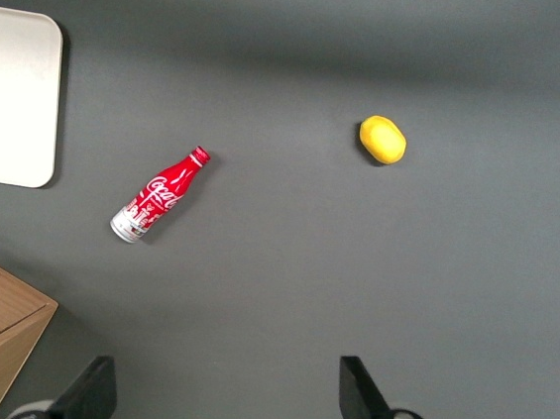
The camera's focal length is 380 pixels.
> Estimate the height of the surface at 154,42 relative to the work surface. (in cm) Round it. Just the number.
0
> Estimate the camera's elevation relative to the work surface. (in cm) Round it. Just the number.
64
